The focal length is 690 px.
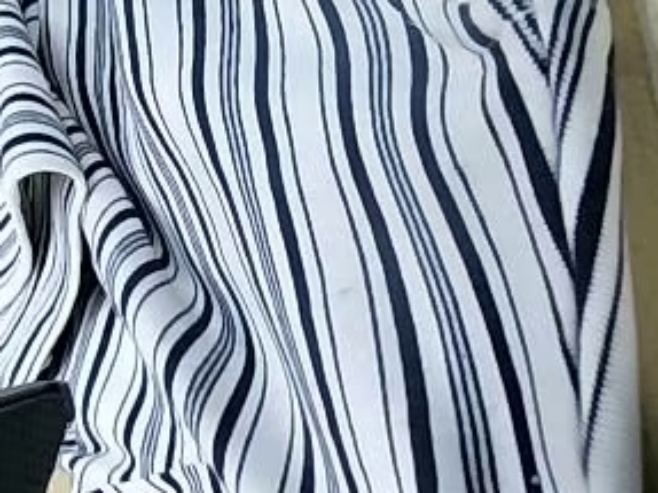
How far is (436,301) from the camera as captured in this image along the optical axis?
0.109 metres

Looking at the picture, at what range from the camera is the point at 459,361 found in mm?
103

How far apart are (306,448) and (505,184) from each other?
6.0 centimetres

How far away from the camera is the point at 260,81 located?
0.530 feet

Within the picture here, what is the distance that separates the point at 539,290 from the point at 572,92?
0.028 m

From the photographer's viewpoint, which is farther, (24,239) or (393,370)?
(24,239)

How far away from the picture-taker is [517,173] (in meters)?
0.104

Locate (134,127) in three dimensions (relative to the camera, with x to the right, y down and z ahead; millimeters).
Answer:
(-54, -32, 209)

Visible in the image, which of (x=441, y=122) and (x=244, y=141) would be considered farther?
(x=244, y=141)

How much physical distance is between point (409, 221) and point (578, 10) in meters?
0.039

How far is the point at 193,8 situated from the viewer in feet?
0.619

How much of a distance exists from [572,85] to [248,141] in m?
0.079

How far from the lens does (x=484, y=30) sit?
0.376 feet

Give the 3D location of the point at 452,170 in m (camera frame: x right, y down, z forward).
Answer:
(0.020, -0.012, 0.113)

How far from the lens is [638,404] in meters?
0.089

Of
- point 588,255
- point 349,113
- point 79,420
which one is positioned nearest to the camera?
point 588,255

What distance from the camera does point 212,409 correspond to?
0.513 ft

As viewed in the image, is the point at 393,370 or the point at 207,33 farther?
the point at 207,33

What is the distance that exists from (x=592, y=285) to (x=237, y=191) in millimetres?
90

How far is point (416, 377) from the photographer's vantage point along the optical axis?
108mm

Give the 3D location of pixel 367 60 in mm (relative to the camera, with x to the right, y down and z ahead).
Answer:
(8, -33, 135)

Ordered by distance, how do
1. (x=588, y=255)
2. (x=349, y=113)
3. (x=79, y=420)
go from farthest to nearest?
(x=79, y=420) → (x=349, y=113) → (x=588, y=255)

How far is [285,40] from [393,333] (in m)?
0.075
